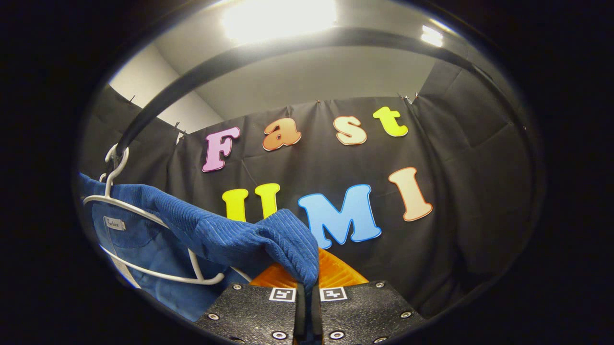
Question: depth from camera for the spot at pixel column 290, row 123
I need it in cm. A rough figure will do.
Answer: 91 centimeters.

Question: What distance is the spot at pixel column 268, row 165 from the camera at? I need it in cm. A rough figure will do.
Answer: 82 centimeters.

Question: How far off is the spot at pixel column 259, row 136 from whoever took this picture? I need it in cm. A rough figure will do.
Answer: 92 centimeters.

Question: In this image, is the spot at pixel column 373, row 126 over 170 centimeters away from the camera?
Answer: No.

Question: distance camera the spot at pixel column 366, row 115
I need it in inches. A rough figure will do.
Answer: 35 inches.

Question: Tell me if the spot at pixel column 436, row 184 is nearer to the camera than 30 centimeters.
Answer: No.

